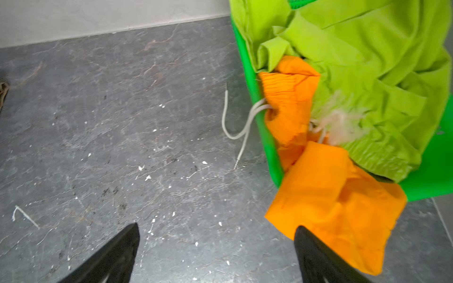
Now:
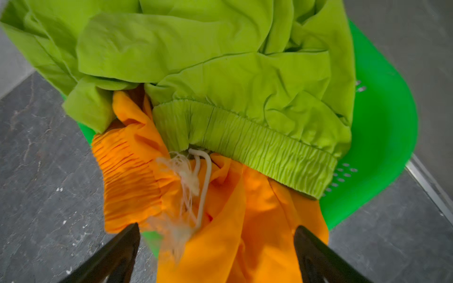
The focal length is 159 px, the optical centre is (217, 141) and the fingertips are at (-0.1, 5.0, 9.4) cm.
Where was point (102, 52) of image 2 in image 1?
[301, 30]
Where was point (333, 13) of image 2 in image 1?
[445, 75]
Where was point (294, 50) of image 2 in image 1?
[402, 88]
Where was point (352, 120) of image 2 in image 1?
[423, 152]
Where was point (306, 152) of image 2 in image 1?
[387, 156]
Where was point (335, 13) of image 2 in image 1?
[446, 76]
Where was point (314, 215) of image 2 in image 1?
[394, 188]
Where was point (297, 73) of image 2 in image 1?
[399, 103]
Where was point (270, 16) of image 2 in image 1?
[396, 61]
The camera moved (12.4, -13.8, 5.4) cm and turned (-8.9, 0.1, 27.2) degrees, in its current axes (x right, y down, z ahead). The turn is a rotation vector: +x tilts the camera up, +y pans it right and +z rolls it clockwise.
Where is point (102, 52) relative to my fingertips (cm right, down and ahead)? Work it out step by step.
Same point in image 1: (301, 30)
Lens distortion: small
With the camera's turn undone = (301, 30) rotated by (8.9, -0.1, -27.2) degrees = (238, -43)
Disparity in x = 238 - 102 = 136 px
Pixels from centre = 238 - 217 = 21 px
Depth = (focal length · move right - pixels from centre · move ahead) / disparity = (159 · 12.4 - 21 · 5.4) / 136 = (1971.6 - 113.4) / 136 = 1858.2 / 136 = 13.7 cm
Right of the camera ≈ -9.9 cm
Down from the camera ≈ -7.2 cm
From the fingertips = (right, down, depth) - fingertips = (-9.9, -7.2, 13.7) - (-0.1, 5.0, 9.4) = (-9.8, -12.2, 4.3) cm
Between the fingers? no
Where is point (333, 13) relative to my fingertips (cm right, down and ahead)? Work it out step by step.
Same point in image 1: (445, 75)
Lens distortion: small
With the camera's turn undone = (445, 75) rotated by (8.9, -0.1, -27.2) degrees = (407, -70)
Disparity in y = -70 - 13 = -83 px
Pixels from centre = -70 - 141 = -211 px
Depth = (focal length · move down - pixels from centre · move ahead) / disparity = (159 · (-13.8) - (-211) · 5.4) / (-83) = (-2194.2 - (-1139.4)) / (-83) = -1054.8 / (-83) = 12.7 cm
Right of the camera ≈ 9.3 cm
Down from the camera ≈ -9.6 cm
From the fingertips = (right, down, depth) - fingertips = (9.3, -9.6, 12.7) - (-0.1, 5.0, 9.4) = (9.4, -14.6, 3.3) cm
Between the fingers? no
